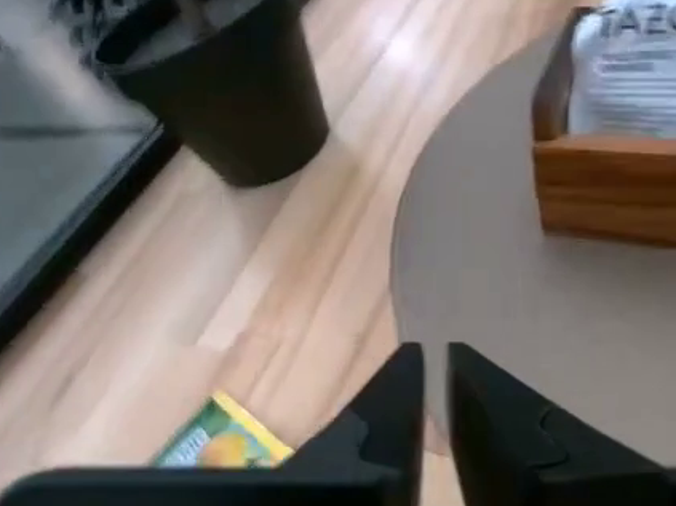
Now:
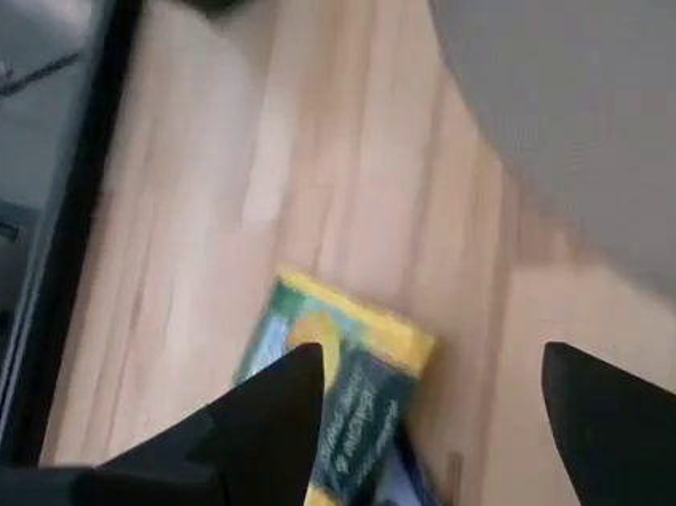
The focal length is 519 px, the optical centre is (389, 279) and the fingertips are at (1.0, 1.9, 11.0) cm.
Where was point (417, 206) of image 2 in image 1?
[338, 379]
